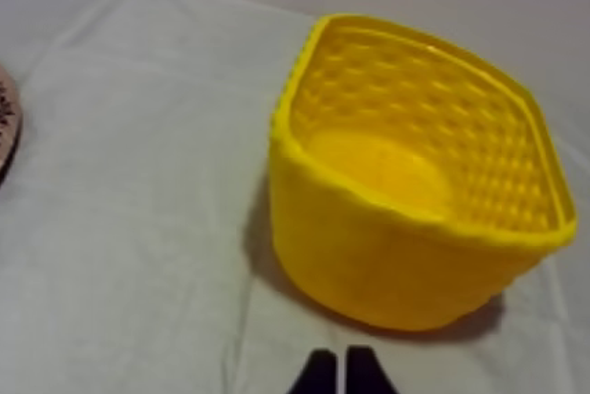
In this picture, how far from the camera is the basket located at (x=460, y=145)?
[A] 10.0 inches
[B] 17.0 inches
[B] 17.0 inches
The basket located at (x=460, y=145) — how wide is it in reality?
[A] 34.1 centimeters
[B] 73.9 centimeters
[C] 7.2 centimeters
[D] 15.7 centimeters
[D] 15.7 centimeters
